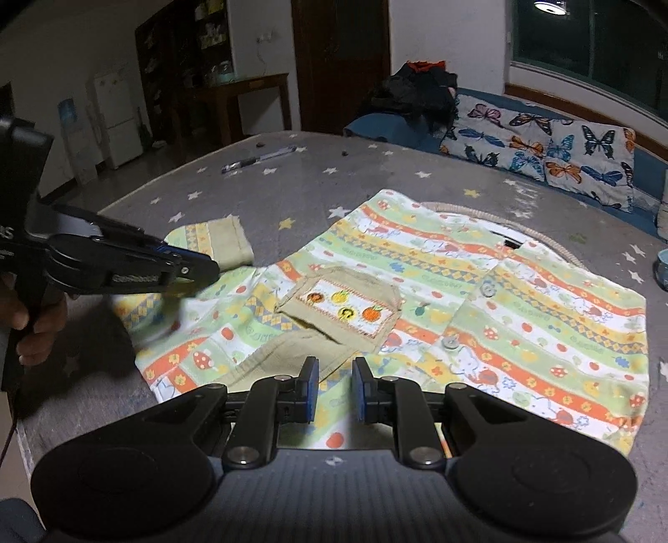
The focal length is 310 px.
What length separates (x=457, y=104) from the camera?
4.763 feet

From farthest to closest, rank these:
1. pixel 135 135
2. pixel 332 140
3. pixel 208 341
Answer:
pixel 135 135
pixel 332 140
pixel 208 341

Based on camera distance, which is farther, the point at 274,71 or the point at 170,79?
the point at 170,79

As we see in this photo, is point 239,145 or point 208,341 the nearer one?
point 208,341

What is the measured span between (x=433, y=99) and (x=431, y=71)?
255 mm

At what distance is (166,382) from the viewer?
0.166m

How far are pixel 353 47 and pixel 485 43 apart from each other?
96.6 cm

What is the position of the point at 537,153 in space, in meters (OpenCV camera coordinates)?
(1.074, -0.719, 1.260)

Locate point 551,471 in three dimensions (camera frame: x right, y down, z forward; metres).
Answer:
(0.042, 0.035, 0.041)

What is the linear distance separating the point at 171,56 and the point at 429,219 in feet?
13.880

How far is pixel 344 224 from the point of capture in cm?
30.2

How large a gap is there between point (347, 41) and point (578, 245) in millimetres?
2308

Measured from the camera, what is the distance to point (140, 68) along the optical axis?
290.3 centimetres

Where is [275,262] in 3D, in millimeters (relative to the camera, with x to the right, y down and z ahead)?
(-52, -24, 271)

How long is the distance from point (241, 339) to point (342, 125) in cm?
241.2

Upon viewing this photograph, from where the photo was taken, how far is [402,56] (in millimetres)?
1593

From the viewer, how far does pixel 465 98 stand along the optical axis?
4.703 ft

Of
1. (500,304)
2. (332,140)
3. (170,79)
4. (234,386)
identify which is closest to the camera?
(234,386)

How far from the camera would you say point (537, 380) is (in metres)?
0.165

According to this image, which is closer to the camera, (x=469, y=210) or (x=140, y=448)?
(x=140, y=448)

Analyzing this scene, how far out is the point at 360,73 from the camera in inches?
73.11

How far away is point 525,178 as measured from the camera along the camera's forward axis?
1242 mm

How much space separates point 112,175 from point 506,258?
169.39 inches
